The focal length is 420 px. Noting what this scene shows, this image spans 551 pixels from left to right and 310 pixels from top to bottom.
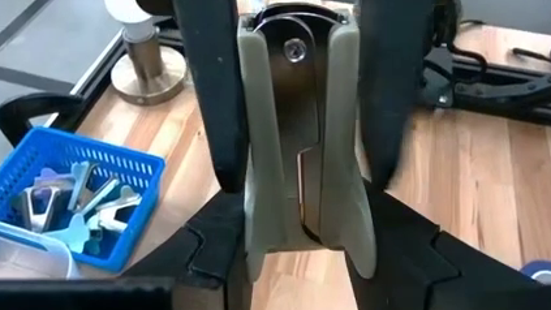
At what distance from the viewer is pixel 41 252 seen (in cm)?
40.5

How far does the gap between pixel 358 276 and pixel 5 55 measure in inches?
88.27

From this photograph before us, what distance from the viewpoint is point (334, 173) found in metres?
0.078

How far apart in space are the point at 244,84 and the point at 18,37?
232.1cm

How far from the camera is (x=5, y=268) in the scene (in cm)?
39.5

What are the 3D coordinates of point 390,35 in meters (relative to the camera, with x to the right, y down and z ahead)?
(0.020, -0.021, 0.073)

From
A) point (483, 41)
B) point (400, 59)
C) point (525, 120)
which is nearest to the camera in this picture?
point (400, 59)

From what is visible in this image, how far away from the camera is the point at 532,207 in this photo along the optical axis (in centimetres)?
44.8

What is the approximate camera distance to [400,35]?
0.073 metres

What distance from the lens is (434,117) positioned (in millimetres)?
520

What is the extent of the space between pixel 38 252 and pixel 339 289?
0.290 meters

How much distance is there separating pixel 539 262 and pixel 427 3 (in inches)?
15.74

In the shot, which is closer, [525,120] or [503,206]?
[503,206]

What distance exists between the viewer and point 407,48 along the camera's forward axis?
0.072 m

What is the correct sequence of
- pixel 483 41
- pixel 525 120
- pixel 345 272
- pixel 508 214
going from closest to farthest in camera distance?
1. pixel 345 272
2. pixel 508 214
3. pixel 525 120
4. pixel 483 41

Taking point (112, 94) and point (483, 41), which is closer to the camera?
point (112, 94)

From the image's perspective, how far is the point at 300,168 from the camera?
77mm

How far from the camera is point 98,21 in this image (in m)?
2.034

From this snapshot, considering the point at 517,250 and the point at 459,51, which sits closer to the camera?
the point at 517,250

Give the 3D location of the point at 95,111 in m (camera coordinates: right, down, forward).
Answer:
(-0.225, -0.055, 0.515)

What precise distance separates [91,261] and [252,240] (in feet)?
1.023

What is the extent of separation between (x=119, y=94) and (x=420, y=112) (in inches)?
14.89

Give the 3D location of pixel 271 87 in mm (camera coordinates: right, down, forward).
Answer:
(-1, -11, 71)
